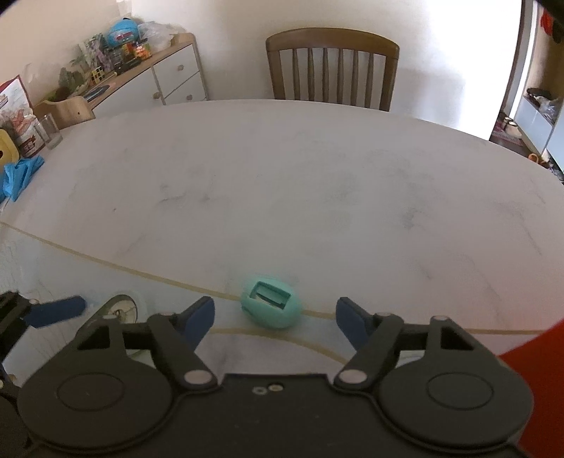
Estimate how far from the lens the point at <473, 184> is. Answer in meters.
The point at <473, 184> sits about 0.228 m away.
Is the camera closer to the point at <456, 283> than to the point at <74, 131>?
yes
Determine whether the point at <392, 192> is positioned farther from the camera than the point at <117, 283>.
yes
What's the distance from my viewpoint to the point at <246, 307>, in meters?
Estimated at 0.160 m.
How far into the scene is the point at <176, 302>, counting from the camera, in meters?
0.184 m, roughly.
